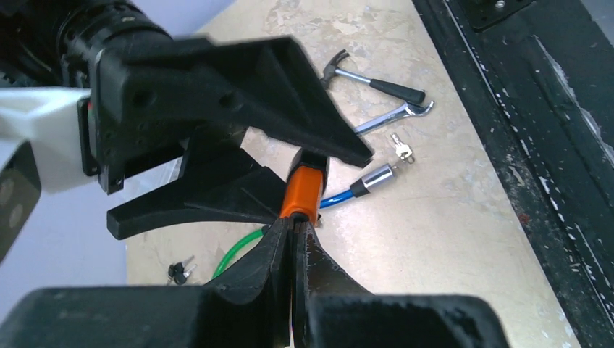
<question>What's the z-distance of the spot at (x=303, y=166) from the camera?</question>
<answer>16.0cm</answer>
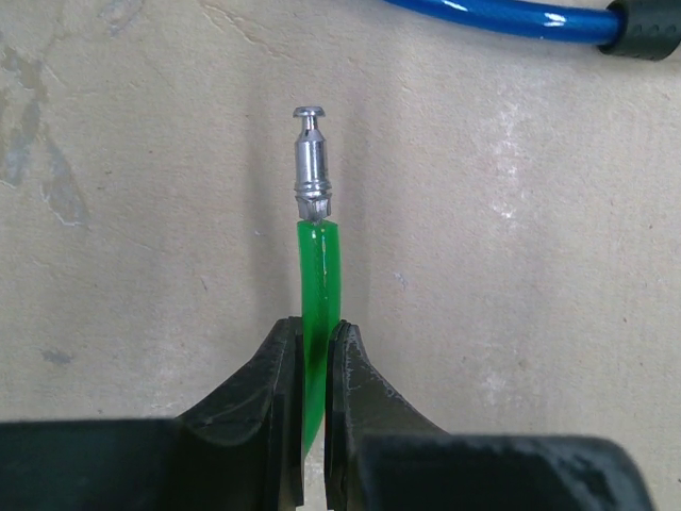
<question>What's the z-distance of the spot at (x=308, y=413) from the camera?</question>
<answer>11.2cm</answer>
